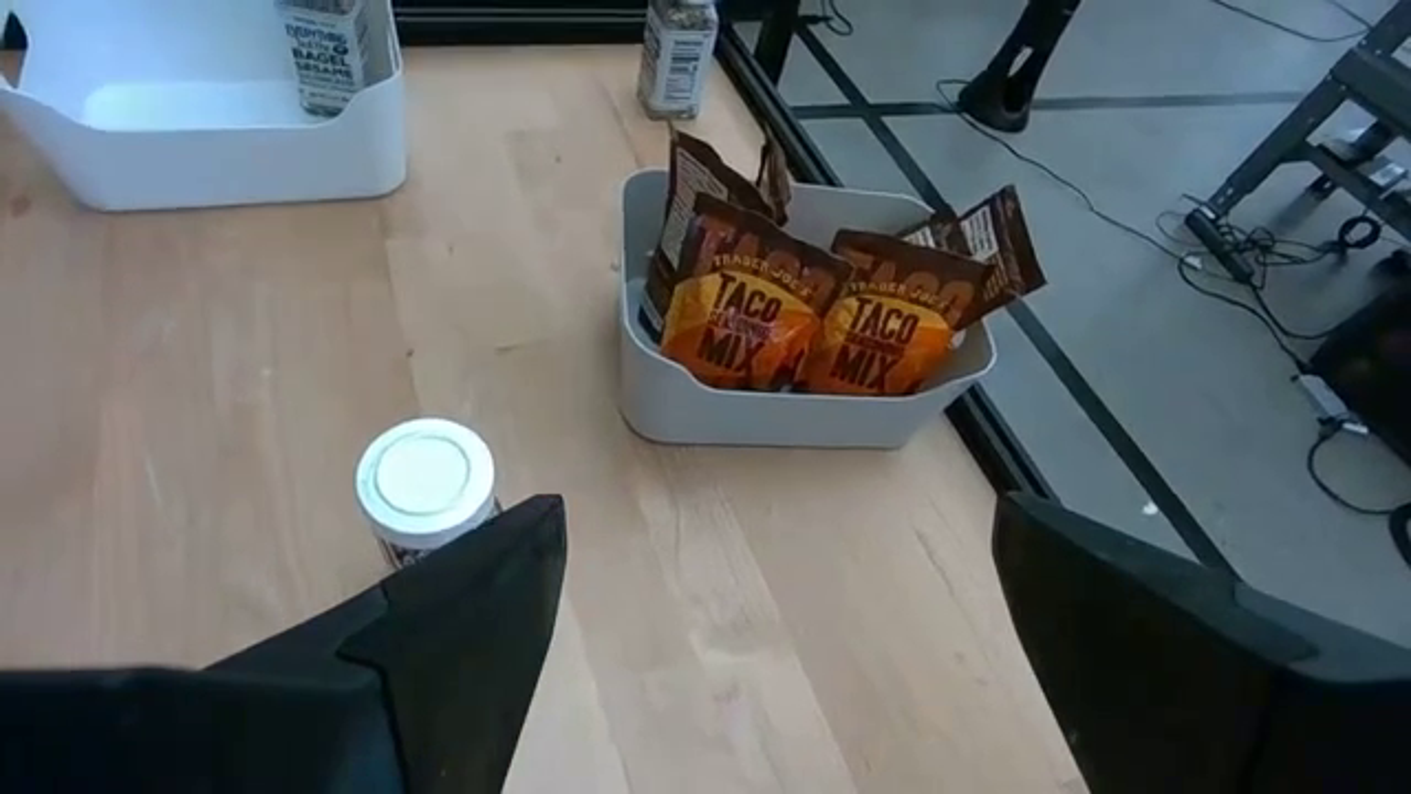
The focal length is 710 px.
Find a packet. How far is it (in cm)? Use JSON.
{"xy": [761, 283], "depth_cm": 34.6}
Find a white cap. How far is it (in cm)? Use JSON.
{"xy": [428, 464], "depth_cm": 24.2}
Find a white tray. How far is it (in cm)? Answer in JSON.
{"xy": [120, 76], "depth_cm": 45.0}
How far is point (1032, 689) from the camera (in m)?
0.355
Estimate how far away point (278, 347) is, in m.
0.377
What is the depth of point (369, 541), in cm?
32.9
